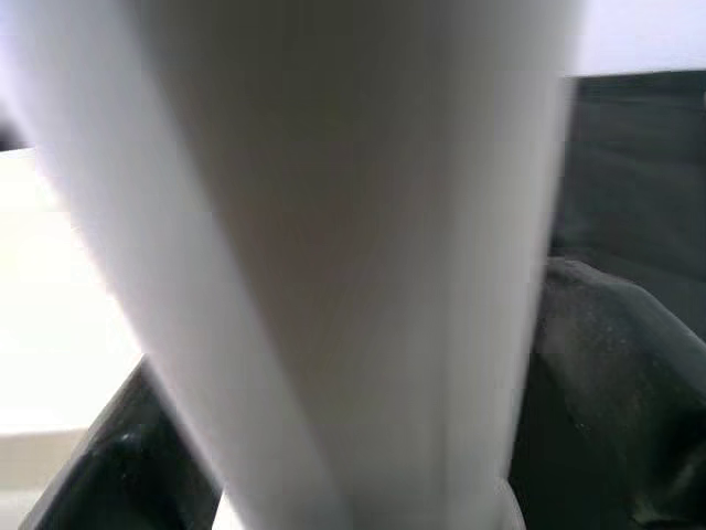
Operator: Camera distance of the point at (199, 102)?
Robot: 39 millimeters.
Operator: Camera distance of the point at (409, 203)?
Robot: 43 millimeters.
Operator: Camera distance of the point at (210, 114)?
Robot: 39 millimeters.
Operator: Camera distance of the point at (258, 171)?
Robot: 40 millimeters.
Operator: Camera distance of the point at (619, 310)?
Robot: 63 millimeters.
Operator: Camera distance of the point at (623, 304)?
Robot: 63 millimeters.
